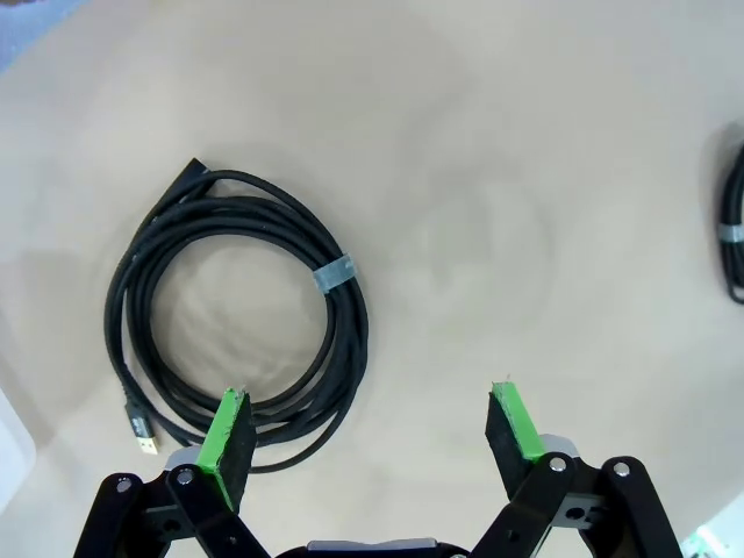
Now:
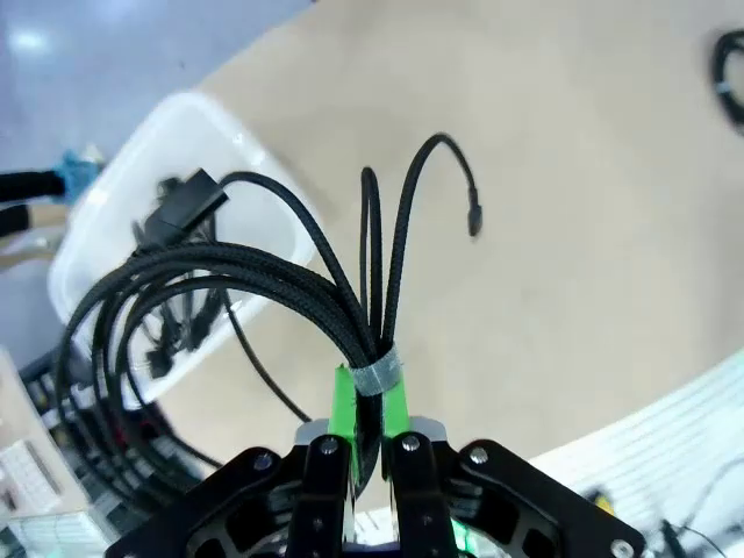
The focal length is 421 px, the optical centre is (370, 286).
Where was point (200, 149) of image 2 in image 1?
out of view
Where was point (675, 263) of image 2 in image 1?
hidden
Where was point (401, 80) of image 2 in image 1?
[115, 219]
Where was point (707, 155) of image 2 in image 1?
[679, 348]
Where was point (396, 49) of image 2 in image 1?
[113, 151]
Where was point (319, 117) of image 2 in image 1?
[5, 277]
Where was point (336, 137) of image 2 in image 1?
[28, 317]
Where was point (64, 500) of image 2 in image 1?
out of view
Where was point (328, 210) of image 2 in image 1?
[37, 427]
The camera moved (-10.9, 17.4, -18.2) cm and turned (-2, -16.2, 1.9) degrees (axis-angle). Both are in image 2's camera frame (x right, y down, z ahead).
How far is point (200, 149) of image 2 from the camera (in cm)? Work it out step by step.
In image 1: out of view, so can't triangulate
Depth ~ 43.3 cm
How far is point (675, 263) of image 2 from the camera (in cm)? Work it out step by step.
In image 1: hidden, so can't triangulate
Depth ~ 38.2 cm
